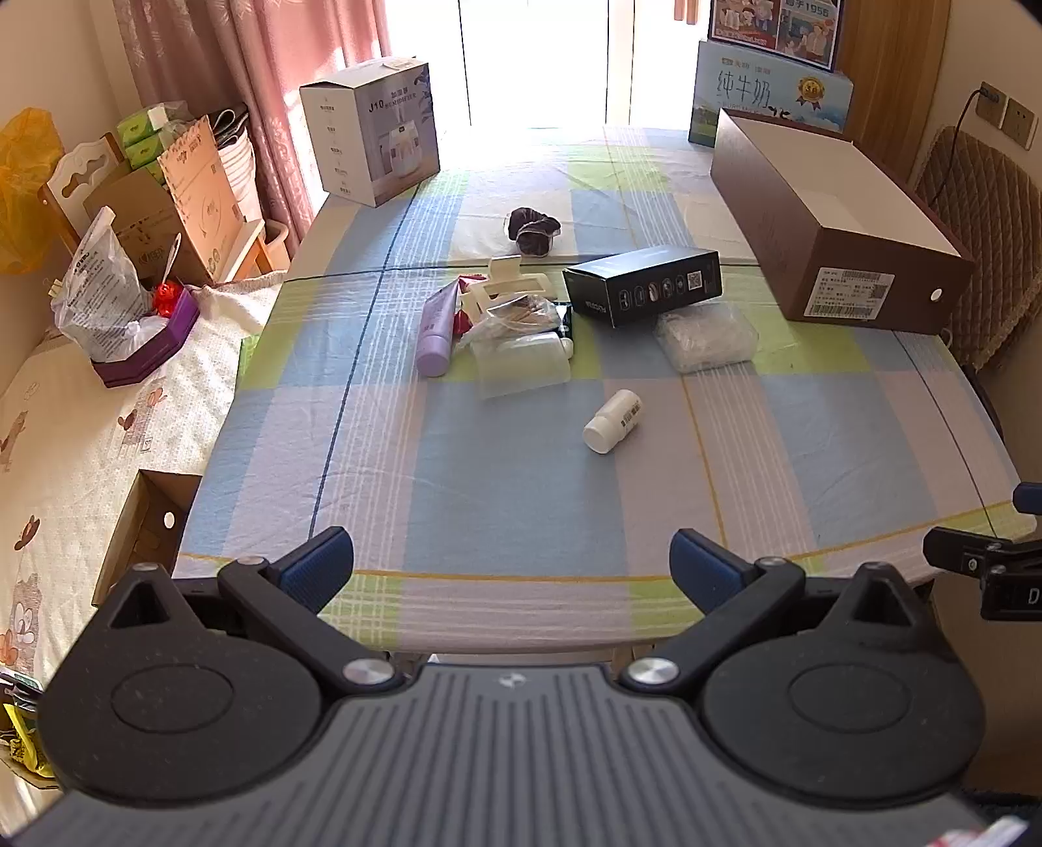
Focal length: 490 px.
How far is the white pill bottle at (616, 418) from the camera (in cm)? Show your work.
Real size ~ 5.2 cm
Endpoints: (589, 448), (637, 396)
Size in the image = sqrt((637 - 589)**2 + (448 - 396)**2) = 71 px
Distance = focal length * real size / size in the image = 490 * 5.2 / 71 = 35.9 cm
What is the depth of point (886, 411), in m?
0.357
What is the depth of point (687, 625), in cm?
26.4
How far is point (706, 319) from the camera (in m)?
0.402
